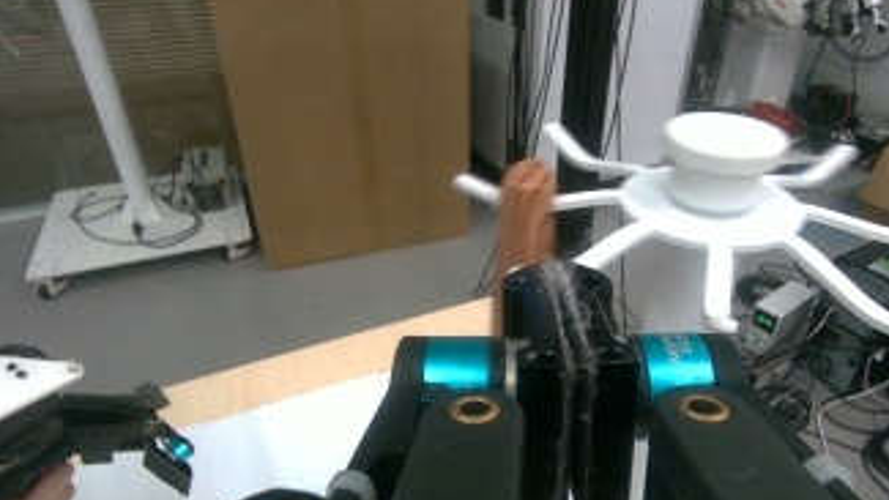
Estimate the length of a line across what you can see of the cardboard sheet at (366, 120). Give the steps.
Real size ≈ 73.0 cm
Endpoints: (237, 127), (469, 116)
Size in pixels = √((469 − 237)² + (127 − 116)²) = 232 px
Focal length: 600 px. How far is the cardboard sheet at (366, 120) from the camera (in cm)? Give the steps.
Distance from the camera = focal length × real size ÷ size in pixels = 600 × 73.0 ÷ 232 = 188.8 cm
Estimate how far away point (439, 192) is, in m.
2.12
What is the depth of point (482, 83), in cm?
235.8
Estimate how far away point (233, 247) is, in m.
2.01
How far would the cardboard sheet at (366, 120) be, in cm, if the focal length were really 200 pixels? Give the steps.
Distance from the camera = focal length × real size ÷ size in pixels = 200 × 73.0 ÷ 232 = 62.9 cm
